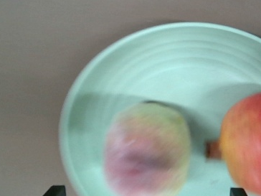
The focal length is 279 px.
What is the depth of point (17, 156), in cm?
29.5
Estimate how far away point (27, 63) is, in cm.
25.7
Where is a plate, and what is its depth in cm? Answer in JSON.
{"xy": [188, 77], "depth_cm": 23.5}
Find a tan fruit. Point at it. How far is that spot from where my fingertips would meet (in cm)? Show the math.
Where the fingertips would meet: at (150, 193), depth ≈ 16.4 cm
Tan fruit: at (147, 153), depth ≈ 20.3 cm
Ahead = object depth - fingertip depth = 20.3 - 16.4 = 3.9 cm
Right of the fingertips ≈ -0.4 cm
Down from the fingertips ≈ -1.5 cm
Total distance = √(ahead² + right² + down²) = √(3.9² + (-0.4)² + (-1.5)²) = 4.2 cm
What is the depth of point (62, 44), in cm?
24.6
